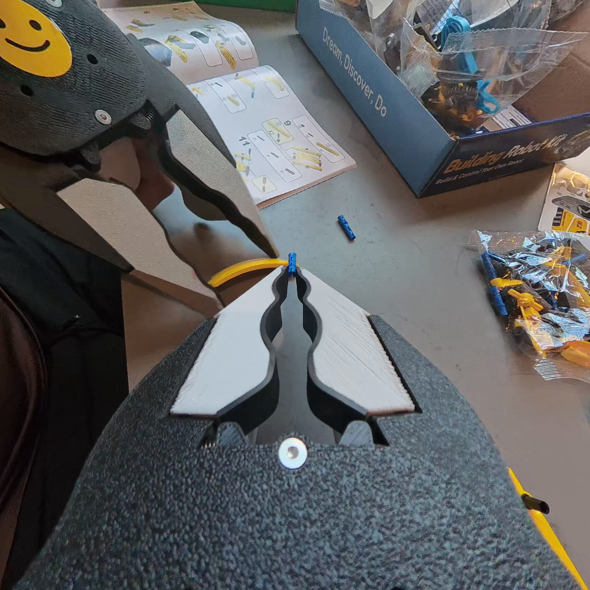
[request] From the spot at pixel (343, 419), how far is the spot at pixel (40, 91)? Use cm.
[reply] Approximately 16.2 cm.
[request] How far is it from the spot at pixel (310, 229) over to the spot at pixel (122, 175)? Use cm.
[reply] 13.1 cm
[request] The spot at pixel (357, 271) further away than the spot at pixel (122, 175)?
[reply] yep
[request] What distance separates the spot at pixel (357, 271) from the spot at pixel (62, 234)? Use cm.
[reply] Looks like 17.4 cm.
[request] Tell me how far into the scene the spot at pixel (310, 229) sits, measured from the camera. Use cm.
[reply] I'd estimate 20.8 cm.
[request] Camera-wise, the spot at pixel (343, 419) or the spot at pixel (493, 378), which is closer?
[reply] Closer: the spot at pixel (343, 419)
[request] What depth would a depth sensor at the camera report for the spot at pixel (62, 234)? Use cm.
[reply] Maybe 10.4 cm.
